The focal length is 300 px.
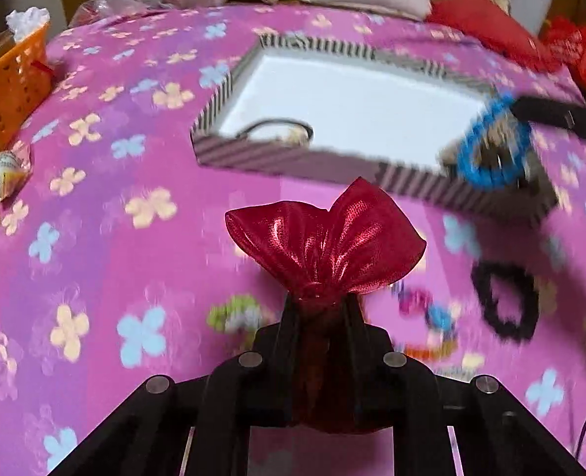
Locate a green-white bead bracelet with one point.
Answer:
(237, 315)

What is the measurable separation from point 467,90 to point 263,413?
1.444 ft

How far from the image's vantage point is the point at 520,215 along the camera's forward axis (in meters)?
0.22

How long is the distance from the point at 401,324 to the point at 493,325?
0.244ft

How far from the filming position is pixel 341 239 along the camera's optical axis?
0.12 meters

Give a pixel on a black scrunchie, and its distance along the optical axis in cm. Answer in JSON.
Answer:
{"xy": [506, 298], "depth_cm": 18.7}

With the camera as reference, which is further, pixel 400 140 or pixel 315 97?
pixel 315 97

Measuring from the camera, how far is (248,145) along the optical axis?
215 millimetres

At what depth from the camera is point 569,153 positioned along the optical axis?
313mm

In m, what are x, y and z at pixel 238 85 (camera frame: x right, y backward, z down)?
(-0.061, -0.291, -0.162)

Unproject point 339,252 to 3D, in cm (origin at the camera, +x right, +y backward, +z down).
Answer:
(1.8, -11.8, 0.6)

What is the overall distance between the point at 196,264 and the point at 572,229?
1.225 ft

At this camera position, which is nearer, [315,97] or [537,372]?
[537,372]

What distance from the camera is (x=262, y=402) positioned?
6.8 cm

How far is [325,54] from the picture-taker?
0.34 metres

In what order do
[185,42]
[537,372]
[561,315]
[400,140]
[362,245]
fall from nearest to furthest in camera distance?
[362,245]
[537,372]
[561,315]
[400,140]
[185,42]

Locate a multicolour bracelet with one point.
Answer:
[427, 318]

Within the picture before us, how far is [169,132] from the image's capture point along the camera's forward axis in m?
0.27

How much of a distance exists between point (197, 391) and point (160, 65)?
44.0 cm

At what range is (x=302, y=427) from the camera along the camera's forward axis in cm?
14.4

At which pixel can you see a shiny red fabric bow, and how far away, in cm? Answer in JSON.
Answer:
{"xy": [326, 244], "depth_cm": 11.9}
